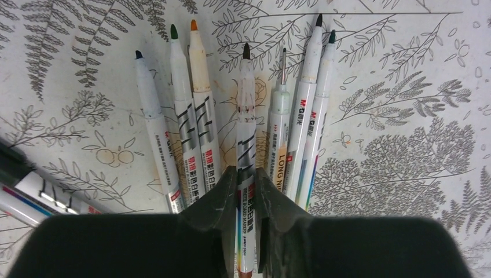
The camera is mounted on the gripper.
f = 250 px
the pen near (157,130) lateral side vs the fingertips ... Left.
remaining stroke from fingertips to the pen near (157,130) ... 0.6 cm.
